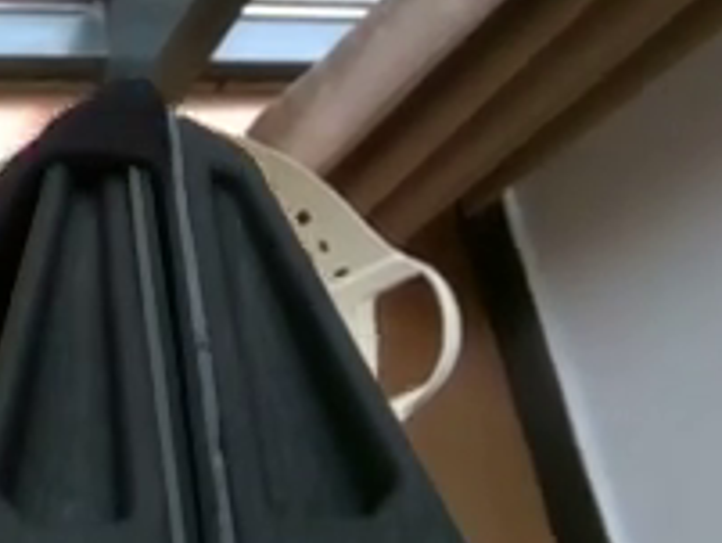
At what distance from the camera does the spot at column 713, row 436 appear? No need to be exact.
1.3 meters
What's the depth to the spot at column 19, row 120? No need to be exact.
1.4 meters
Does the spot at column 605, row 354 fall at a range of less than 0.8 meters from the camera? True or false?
False
